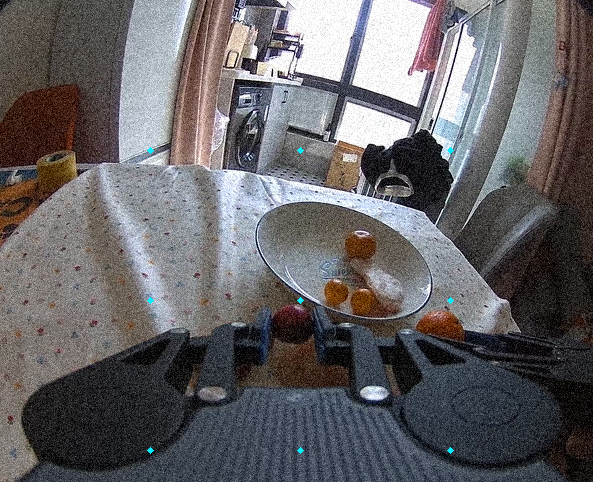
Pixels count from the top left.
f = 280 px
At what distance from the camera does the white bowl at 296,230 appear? 348 millimeters
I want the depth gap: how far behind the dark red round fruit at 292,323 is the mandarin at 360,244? 195 millimeters
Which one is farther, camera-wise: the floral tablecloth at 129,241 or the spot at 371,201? The spot at 371,201
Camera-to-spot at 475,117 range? 1169 millimeters
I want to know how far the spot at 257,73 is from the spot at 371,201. 1677 millimeters
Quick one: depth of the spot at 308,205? 370 millimeters
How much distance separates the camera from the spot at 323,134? 2748 millimeters
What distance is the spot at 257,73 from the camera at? 1694 millimeters
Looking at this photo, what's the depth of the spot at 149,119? 889 millimeters
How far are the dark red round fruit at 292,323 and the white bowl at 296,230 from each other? 223 millimeters
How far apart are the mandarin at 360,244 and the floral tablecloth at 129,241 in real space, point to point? 269 millimeters
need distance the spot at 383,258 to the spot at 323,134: 2693 millimeters
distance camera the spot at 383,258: 350 millimeters
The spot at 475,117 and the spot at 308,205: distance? 1441 millimeters
